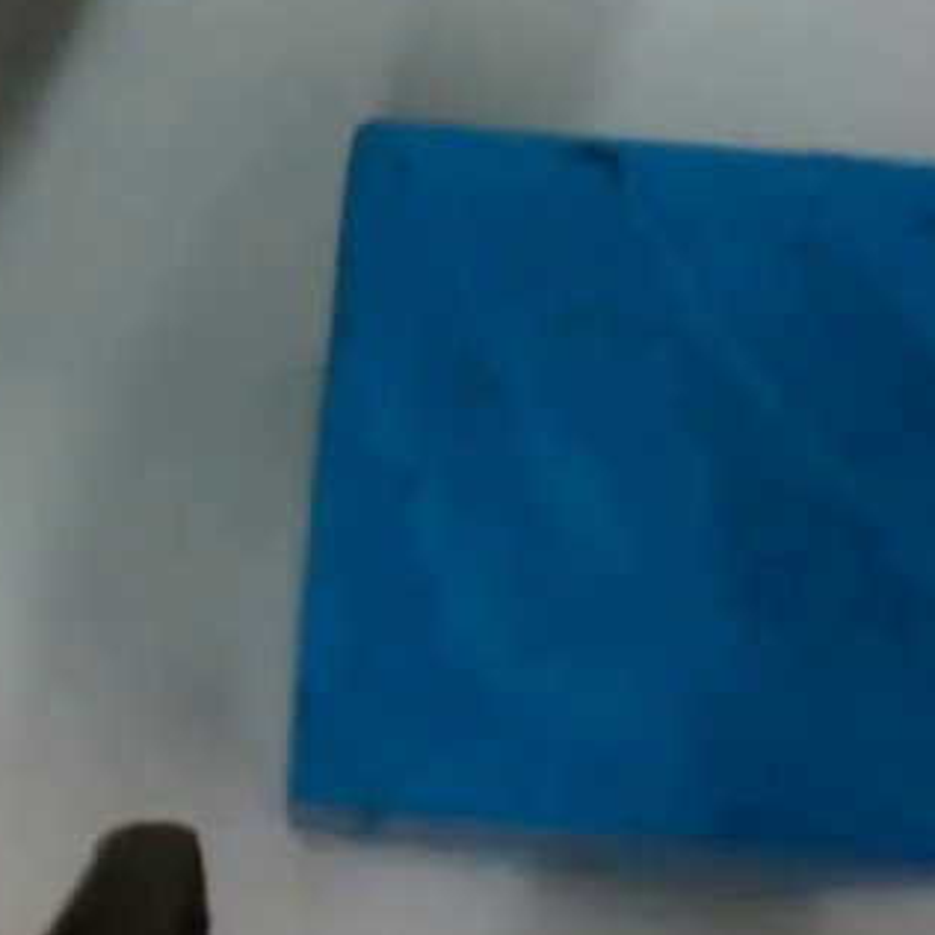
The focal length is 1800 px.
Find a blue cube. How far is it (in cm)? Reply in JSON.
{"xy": [673, 554], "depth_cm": 11.9}
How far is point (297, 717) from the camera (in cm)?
11.7
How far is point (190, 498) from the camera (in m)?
0.172
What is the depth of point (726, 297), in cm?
12.4
